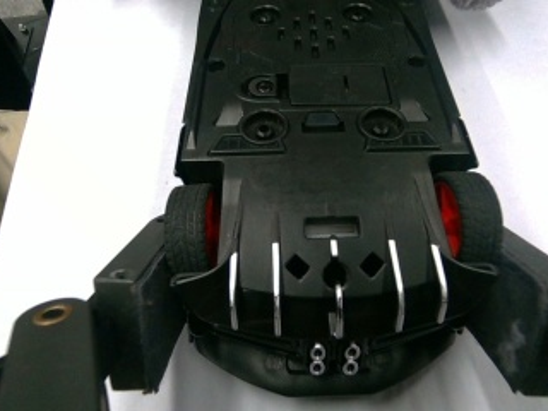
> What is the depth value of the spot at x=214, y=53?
9.0 cm
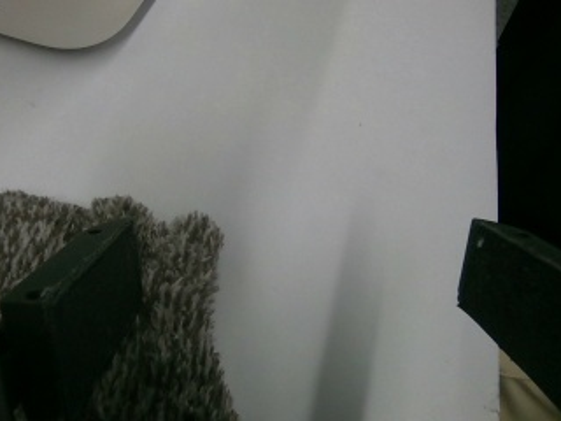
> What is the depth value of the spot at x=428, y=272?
15.7 cm
